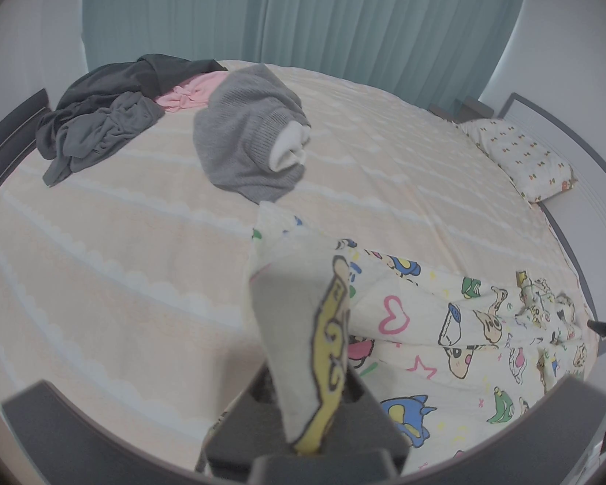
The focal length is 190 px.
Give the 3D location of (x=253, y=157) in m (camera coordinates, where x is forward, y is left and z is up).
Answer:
(0.169, 0.048, 0.082)

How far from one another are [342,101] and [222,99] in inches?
19.05

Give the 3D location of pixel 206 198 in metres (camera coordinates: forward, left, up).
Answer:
(0.179, 0.099, 0.044)

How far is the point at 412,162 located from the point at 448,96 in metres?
1.539

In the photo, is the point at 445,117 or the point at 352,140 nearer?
the point at 352,140

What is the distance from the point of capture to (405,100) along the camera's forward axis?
1.100 metres

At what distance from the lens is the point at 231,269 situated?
0.144m

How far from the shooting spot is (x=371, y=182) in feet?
0.796

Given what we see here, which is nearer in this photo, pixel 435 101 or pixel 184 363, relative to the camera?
pixel 184 363

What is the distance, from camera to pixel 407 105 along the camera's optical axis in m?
0.776

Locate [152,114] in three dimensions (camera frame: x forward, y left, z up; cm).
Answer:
(24.6, 27.8, 22.9)

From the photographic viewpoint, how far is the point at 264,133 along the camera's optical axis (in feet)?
0.520

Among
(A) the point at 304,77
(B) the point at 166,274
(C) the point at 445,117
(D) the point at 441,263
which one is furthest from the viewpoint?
(C) the point at 445,117

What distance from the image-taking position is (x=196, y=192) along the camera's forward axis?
180 millimetres

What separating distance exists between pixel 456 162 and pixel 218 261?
0.606 metres

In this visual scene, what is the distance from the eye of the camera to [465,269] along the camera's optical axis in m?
0.188

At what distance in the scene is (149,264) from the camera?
130mm

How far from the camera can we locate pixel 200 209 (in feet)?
0.558

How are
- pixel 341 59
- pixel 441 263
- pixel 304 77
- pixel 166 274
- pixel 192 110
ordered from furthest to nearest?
1. pixel 341 59
2. pixel 304 77
3. pixel 192 110
4. pixel 441 263
5. pixel 166 274

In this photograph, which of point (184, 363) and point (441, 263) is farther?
point (441, 263)

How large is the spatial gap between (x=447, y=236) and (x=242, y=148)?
267 mm

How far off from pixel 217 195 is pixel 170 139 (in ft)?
0.536

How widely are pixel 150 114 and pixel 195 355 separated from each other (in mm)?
395
